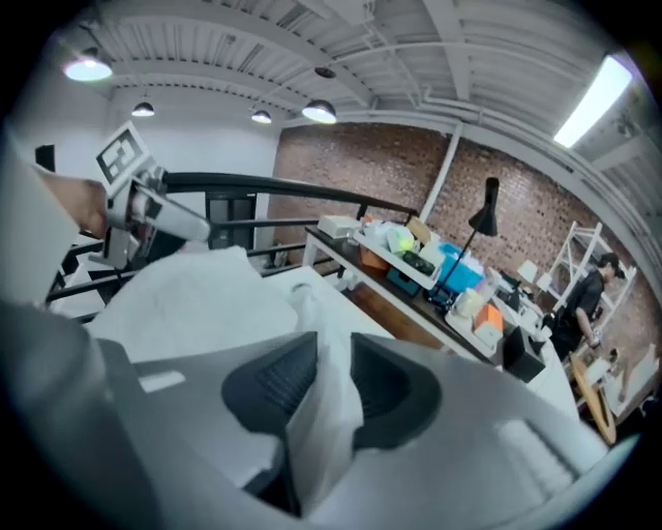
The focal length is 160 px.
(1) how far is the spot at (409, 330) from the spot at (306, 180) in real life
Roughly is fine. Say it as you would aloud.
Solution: Four hundred twenty-nine centimetres
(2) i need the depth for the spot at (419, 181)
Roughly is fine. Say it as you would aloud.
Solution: Two hundred twenty-three centimetres
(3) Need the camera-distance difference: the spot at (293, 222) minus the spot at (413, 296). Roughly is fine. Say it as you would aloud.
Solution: Thirty-five centimetres
